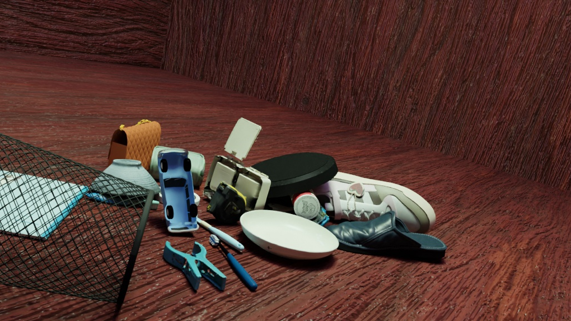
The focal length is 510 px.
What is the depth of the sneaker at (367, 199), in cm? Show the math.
Opposite edges: (313, 190), (436, 216)
Physical size across the line of sight ~ 27.8 cm
Apparent size = sqrt((436 - 313)**2 + (216 - 190)**2) = 126 px
Distance = focal length * physical size / apparent size = 510 * 27.8 / 126 = 112.5 cm
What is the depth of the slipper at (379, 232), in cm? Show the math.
Opposite edges: (328, 229), (441, 241)
Physical size across the line of sight ~ 23.0 cm
Apparent size = sqrt((441 - 328)**2 + (241 - 229)**2) = 114 px
Distance = focal length * physical size / apparent size = 510 * 23.0 / 114 = 102.9 cm
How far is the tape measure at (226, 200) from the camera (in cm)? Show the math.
Opposite edges: (213, 192), (241, 215)
Physical size across the line of sight ~ 6.9 cm
Apparent size = sqrt((241 - 213)**2 + (215 - 192)**2) = 36 px
Distance = focal length * physical size / apparent size = 510 * 6.9 / 36 = 97.8 cm
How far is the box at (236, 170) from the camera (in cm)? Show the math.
Opposite edges: (237, 121), (213, 194)
Physical size across the line of sight ~ 15.6 cm
Apparent size = sqrt((237 - 213)**2 + (194 - 121)**2) = 77 px
Distance = focal length * physical size / apparent size = 510 * 15.6 / 77 = 103.3 cm
